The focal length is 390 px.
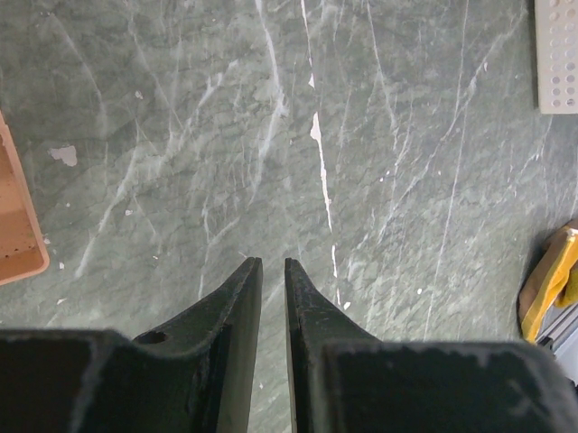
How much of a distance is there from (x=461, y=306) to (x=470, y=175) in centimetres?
16.5

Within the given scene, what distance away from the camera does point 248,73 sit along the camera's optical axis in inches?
10.58

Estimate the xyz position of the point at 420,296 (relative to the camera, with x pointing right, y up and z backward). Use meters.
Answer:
(0.146, -0.089, -0.432)

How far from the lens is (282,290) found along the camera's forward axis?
31.4 cm

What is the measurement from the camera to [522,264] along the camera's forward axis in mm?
579

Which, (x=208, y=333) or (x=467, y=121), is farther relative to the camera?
(x=467, y=121)

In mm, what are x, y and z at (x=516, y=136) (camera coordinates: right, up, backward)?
(299, 105, -510)

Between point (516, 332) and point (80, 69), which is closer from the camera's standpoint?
point (80, 69)

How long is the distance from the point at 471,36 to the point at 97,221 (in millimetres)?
414

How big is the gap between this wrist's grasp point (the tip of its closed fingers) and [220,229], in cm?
13.2

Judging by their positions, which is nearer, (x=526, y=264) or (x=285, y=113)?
(x=285, y=113)

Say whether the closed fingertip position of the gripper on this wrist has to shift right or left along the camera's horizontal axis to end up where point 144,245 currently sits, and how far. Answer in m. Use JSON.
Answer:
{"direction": "left", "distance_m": 0.085}

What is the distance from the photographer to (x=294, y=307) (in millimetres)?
95

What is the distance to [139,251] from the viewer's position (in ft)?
0.796

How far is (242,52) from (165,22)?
0.053 meters

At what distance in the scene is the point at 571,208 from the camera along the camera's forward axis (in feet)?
2.174

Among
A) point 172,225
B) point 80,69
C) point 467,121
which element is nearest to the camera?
point 80,69

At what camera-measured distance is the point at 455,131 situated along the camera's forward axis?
0.425m

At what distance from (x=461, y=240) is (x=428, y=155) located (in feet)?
0.417

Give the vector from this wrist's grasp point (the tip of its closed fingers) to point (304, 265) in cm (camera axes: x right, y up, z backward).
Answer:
(2.0, -2.3, -17.6)

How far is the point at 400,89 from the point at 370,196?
103 mm

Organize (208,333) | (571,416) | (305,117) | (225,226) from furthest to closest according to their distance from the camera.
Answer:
(305,117), (225,226), (208,333), (571,416)

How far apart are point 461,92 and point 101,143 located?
0.366 metres

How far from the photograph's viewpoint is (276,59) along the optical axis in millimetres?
281

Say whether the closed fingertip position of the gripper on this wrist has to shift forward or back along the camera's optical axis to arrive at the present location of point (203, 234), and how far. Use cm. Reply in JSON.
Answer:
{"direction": "forward", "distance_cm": 11.8}

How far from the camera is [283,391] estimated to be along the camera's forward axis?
332 millimetres

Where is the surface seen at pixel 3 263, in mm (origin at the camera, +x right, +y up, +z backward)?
(-142, -24, -191)
